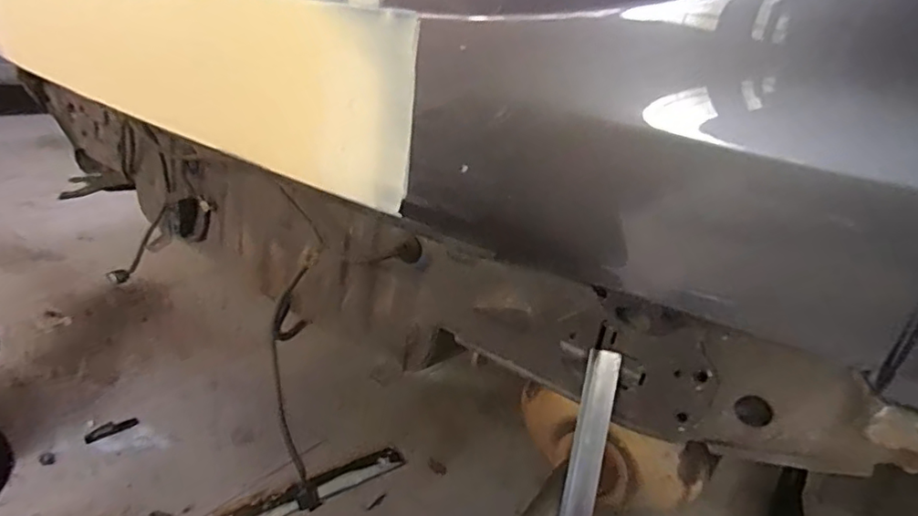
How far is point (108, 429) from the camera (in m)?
1.08
